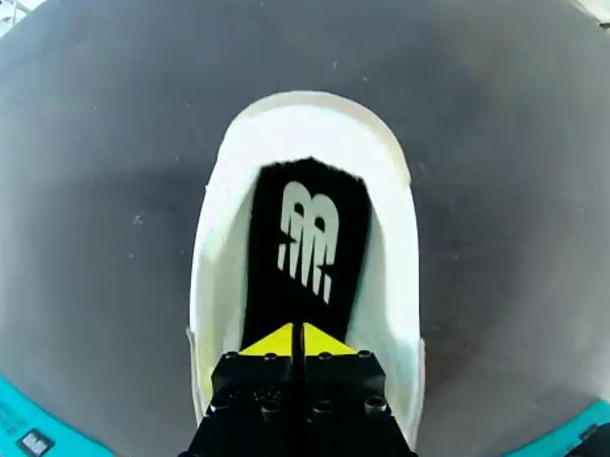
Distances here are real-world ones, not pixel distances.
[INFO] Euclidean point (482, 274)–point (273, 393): 0.179 meters
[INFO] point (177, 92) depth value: 0.174 meters
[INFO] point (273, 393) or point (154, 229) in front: point (273, 393)
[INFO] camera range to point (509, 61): 0.166 meters
